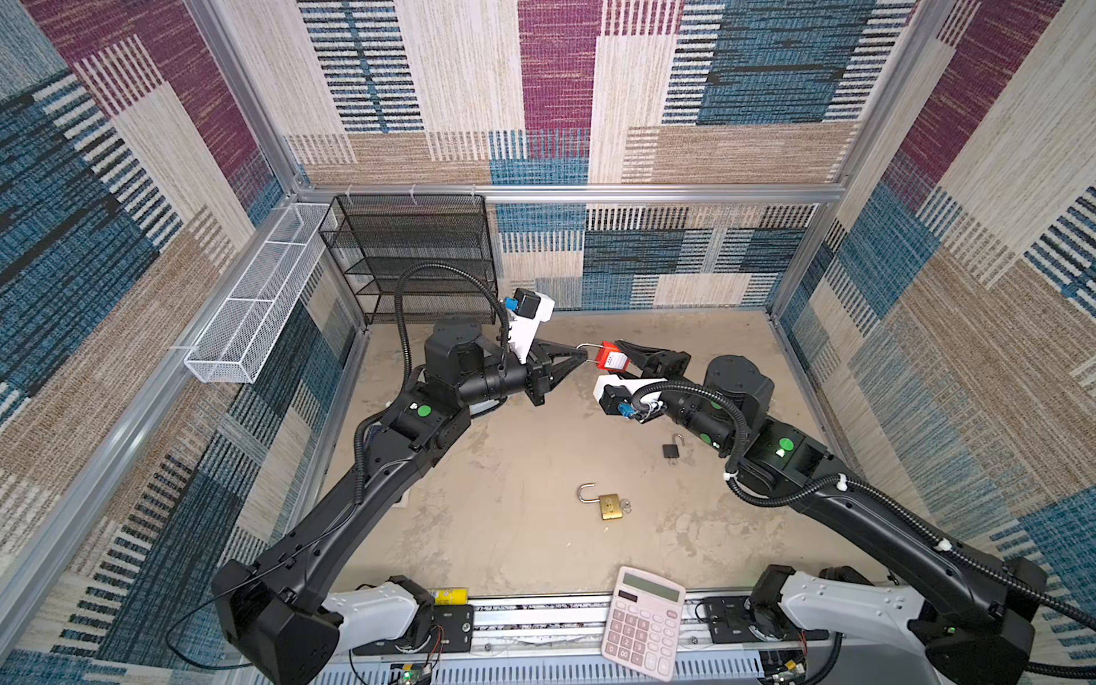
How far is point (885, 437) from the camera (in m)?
0.881
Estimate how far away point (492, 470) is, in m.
0.933
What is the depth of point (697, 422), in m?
0.541
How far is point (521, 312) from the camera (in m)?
0.551
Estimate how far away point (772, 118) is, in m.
0.880
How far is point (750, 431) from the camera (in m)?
0.482
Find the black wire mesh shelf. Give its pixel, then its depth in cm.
(375, 236), 106.2 cm
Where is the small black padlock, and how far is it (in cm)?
(666, 452), 95.5 cm
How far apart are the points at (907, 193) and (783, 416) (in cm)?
50.9
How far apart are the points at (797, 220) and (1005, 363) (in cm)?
56.3
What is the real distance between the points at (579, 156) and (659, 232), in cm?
29.2
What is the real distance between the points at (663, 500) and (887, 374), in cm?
51.8
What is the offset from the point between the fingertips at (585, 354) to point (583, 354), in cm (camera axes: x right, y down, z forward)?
-0.3, 0.0, -0.6
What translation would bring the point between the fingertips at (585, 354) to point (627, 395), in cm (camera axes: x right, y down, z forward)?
5.6, 5.7, -3.4
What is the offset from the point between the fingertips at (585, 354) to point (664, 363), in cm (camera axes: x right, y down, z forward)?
9.6, 1.1, -8.1
